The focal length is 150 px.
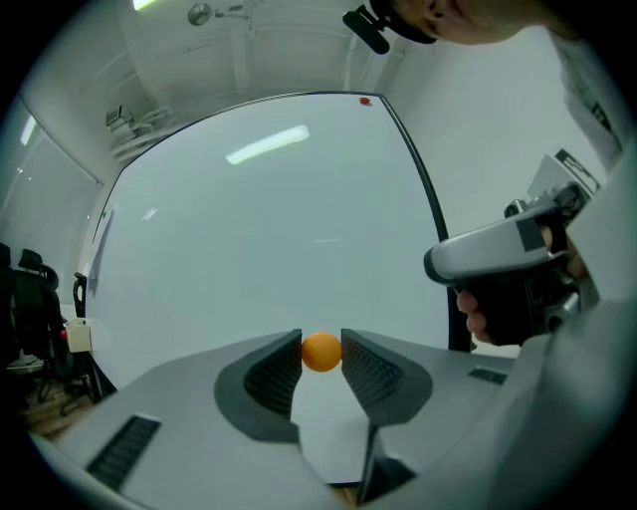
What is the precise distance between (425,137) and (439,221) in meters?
1.337

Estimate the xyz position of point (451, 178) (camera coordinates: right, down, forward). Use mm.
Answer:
(889, -510, 748)

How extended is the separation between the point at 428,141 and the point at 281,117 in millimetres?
1272

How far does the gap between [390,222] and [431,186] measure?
11.3cm

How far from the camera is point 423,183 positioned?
0.683 ft

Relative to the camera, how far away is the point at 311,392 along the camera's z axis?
0.528 feet

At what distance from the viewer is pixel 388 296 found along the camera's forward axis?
0.579 ft

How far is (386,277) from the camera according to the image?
0.181m

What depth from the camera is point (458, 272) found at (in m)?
0.077

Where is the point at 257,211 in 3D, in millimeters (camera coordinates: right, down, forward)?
(-96, -68, 221)

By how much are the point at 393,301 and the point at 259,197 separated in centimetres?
25.0

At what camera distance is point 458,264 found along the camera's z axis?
7.6cm

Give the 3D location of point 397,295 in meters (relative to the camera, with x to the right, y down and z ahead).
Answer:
(0.101, 0.052, 0.175)

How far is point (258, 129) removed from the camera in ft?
0.897

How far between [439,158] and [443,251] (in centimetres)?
128.8

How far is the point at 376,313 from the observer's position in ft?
0.571

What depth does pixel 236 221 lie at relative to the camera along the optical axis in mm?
221
